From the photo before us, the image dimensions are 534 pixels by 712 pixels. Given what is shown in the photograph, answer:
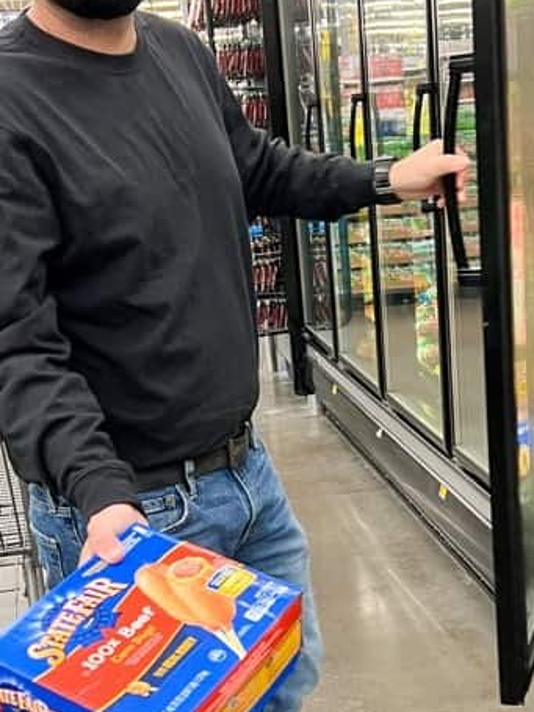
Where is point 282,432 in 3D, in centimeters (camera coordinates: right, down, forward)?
(9, 41, 565)

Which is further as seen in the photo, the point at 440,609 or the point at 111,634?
the point at 440,609

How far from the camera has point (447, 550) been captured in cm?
382

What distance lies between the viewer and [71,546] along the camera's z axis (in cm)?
176

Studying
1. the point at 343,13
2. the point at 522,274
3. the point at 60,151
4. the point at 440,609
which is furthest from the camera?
the point at 343,13

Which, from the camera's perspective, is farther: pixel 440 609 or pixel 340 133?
pixel 340 133

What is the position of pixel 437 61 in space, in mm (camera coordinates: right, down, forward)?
(574, -981, 3611)

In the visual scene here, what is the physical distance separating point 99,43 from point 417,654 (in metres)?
2.12

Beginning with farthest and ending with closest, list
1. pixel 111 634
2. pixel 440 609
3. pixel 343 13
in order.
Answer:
pixel 343 13
pixel 440 609
pixel 111 634

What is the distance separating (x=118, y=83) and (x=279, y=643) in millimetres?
871

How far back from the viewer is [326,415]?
19.4 ft

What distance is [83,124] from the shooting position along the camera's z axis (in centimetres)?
162

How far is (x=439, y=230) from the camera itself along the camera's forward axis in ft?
12.4

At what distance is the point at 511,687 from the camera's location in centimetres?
177

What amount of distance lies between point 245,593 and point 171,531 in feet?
1.21

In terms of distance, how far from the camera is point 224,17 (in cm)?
661

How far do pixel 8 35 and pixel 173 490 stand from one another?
2.40 feet

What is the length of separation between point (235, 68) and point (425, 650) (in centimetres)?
443

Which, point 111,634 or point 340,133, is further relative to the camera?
point 340,133

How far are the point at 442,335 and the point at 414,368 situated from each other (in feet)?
3.71

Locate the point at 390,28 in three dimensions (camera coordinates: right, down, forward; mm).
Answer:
(510, -1331, 4433)

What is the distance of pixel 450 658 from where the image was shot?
3.11 meters

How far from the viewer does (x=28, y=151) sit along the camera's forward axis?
1.56 meters
